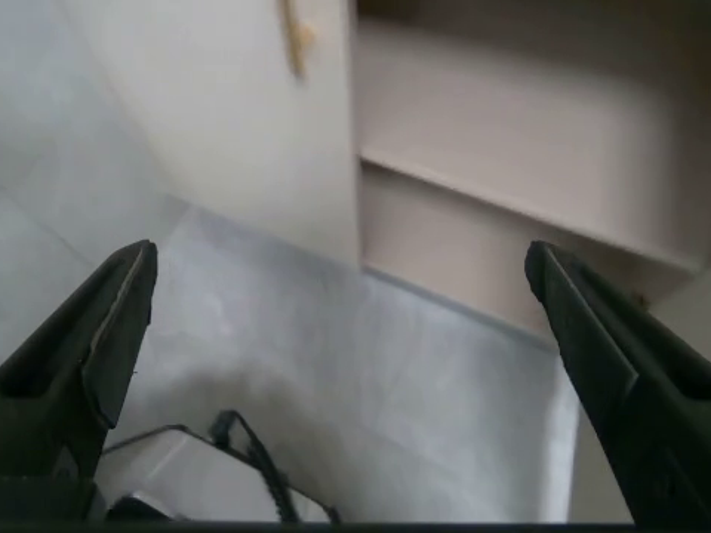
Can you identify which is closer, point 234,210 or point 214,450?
point 214,450

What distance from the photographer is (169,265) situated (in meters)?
1.006

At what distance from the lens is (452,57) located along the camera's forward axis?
63.9 centimetres

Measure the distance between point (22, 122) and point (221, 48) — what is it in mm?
349

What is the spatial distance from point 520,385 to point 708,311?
1.368 ft

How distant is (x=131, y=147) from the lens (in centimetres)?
82.1

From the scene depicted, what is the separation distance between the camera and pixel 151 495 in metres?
0.601

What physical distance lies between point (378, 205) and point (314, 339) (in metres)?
0.280

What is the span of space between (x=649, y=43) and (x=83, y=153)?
81.1 cm

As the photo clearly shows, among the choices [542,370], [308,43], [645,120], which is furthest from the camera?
[542,370]

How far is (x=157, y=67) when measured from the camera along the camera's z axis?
1.919 feet

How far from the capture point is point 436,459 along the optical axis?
0.821 m

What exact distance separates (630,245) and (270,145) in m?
0.433

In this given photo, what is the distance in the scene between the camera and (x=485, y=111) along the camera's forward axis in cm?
60.7

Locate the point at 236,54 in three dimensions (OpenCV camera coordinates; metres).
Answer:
(-0.127, -0.226, 0.503)

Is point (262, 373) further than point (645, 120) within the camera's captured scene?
Yes

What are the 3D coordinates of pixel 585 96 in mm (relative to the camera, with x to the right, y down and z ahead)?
(274, -204, 607)

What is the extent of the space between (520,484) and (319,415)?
1.124 feet

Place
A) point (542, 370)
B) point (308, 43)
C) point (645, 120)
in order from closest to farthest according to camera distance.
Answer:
point (308, 43) → point (645, 120) → point (542, 370)

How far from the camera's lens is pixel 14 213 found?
2.208ft

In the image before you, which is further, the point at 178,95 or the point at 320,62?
the point at 178,95

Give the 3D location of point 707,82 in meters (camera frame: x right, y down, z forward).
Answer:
(0.407, -0.215, 0.603)

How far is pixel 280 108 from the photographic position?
0.552 metres
